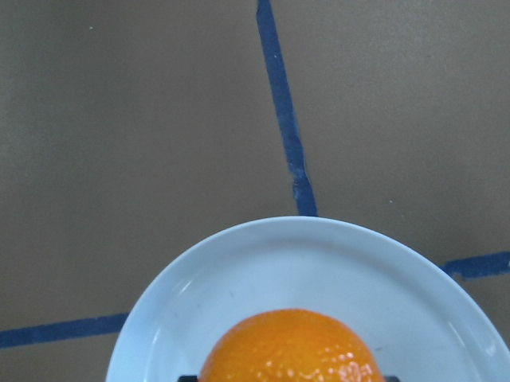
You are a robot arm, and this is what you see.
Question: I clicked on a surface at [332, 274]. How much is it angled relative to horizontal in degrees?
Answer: About 9°.

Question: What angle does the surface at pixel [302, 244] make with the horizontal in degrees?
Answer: About 36°.

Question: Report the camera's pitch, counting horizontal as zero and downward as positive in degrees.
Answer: About 75°.

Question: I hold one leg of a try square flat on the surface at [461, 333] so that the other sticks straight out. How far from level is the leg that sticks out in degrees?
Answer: About 63°.

